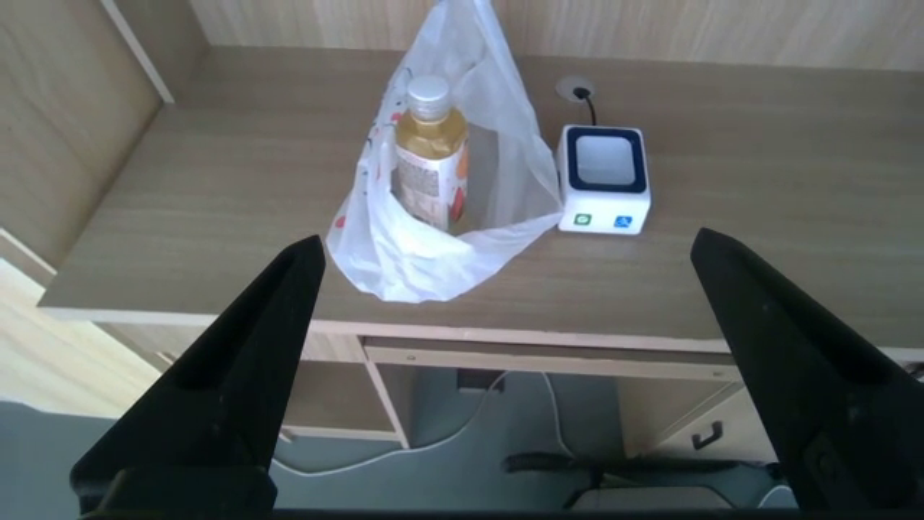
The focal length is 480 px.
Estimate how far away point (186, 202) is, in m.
0.550
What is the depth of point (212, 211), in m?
0.543
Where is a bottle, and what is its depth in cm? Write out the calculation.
Position in the image: (430, 132)
Endpoints: (397, 154), (467, 154)
Apparent size = 467 - 397 = 70 px
Physical size ~ 6.3 cm
Distance from the camera = focal length * physical size / apparent size = 480 * 6.3 / 70 = 43.2 cm
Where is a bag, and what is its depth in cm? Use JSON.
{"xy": [406, 262], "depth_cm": 41.7}
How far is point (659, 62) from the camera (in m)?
0.703
